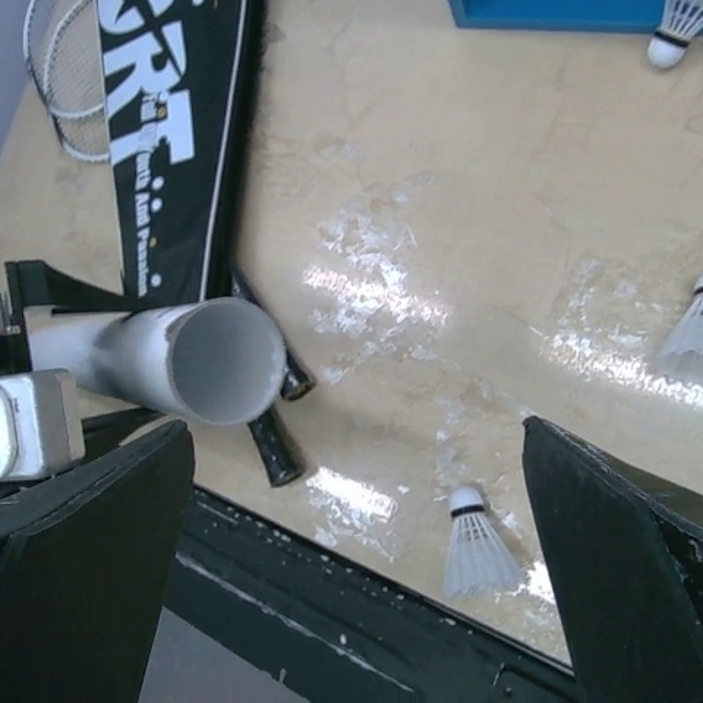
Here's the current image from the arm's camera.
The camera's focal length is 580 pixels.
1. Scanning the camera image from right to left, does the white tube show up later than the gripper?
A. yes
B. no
A
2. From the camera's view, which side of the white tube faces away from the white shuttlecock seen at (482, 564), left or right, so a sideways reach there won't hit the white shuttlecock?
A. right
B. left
B
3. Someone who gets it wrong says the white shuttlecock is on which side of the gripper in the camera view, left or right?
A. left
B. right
A
